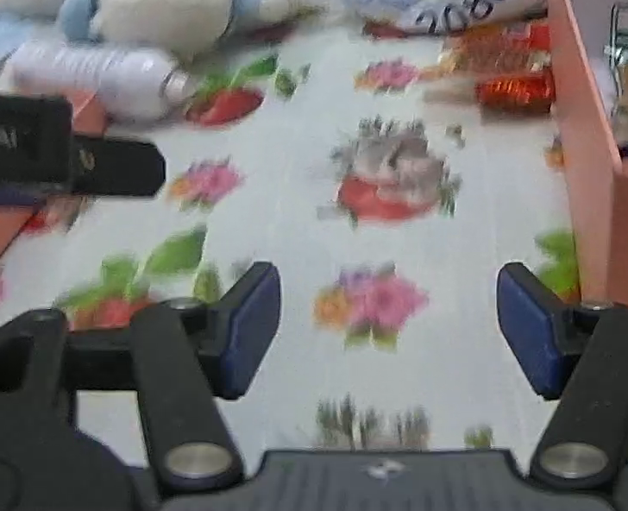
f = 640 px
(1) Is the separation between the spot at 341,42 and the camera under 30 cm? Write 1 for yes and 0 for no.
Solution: 0
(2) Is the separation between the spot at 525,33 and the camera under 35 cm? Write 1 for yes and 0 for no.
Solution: 0
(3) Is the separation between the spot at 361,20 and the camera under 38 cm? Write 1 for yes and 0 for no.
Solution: 0
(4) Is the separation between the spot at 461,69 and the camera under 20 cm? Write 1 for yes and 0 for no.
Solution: 0
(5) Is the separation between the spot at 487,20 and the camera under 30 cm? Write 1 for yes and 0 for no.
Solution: 0
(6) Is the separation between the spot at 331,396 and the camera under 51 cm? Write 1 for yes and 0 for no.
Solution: 1
